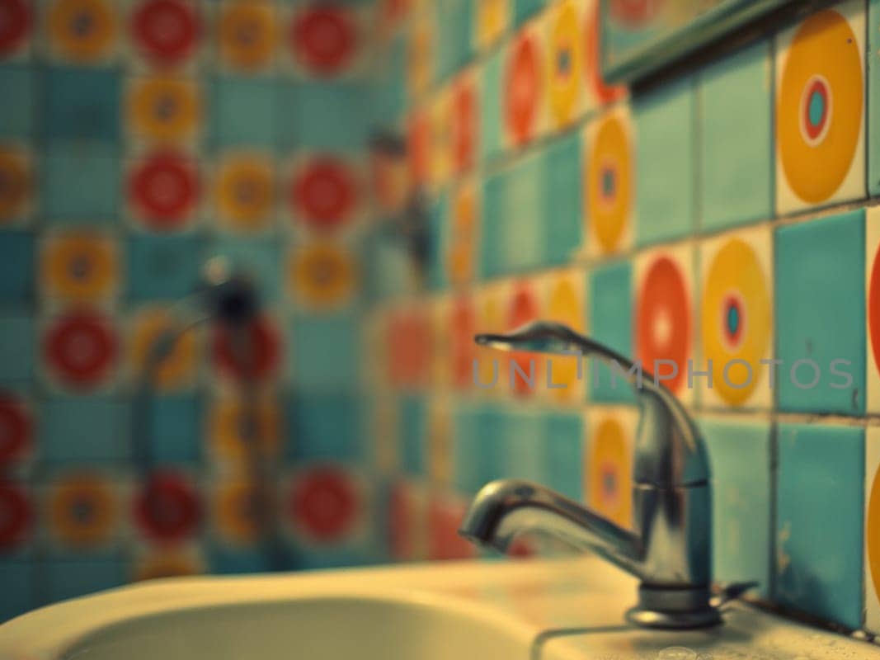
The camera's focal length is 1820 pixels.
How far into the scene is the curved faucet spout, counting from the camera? Around 85.0 cm
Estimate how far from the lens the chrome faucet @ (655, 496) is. Around 86.2 cm
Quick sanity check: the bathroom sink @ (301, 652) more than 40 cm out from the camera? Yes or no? Yes
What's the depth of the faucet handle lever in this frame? Around 86.5 cm
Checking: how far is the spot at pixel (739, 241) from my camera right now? Around 92.6 cm
